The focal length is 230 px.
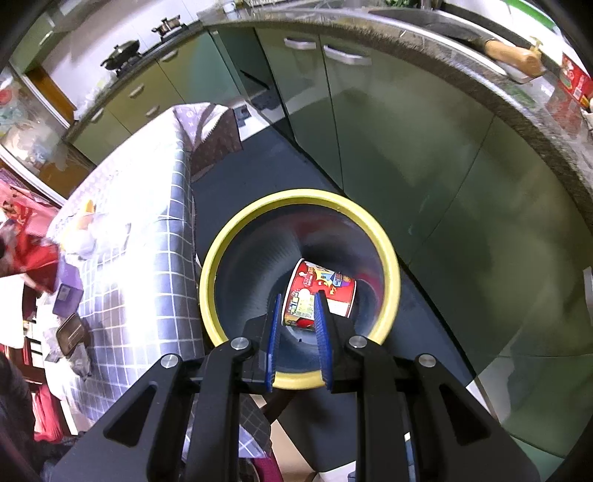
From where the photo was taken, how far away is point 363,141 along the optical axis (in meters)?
0.540

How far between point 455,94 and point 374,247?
24.9 cm

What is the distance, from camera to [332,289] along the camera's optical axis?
14.18 inches

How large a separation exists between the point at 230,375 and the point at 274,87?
42.04 inches

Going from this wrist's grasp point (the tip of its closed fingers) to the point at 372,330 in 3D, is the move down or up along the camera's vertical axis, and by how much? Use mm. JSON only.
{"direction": "down", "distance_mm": 53}

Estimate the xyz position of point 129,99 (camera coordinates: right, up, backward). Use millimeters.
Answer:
(-1154, 1004, -1032)

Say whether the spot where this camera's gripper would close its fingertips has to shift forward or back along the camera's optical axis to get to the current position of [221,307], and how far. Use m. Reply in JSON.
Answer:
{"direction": "forward", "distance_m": 0.145}

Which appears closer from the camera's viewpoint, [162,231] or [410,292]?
[162,231]

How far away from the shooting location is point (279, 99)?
891 mm

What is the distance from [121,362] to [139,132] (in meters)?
0.445

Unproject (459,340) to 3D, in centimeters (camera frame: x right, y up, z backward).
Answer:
(58.4, -34.1, -60.3)

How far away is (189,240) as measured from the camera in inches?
12.12

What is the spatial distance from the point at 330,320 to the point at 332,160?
0.847m

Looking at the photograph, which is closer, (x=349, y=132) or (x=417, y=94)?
(x=417, y=94)

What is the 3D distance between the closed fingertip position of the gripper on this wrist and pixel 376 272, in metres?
0.170

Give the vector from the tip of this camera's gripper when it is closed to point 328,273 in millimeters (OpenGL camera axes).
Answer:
(54, -11, -240)

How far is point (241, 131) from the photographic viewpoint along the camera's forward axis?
4.690 feet

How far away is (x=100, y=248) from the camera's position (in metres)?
0.295

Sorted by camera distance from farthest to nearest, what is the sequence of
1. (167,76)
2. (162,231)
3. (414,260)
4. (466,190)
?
(167,76), (414,260), (466,190), (162,231)

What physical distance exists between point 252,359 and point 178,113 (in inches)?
19.10

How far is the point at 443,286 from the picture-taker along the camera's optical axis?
0.563m

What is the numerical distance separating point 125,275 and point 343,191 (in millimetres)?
961

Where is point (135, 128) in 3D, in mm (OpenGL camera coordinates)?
(-1192, 860, -1235)

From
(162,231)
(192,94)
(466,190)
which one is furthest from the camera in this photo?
(192,94)

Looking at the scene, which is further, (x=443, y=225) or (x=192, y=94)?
(x=192, y=94)

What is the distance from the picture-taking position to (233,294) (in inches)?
11.88

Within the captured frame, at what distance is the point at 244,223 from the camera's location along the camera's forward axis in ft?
0.970
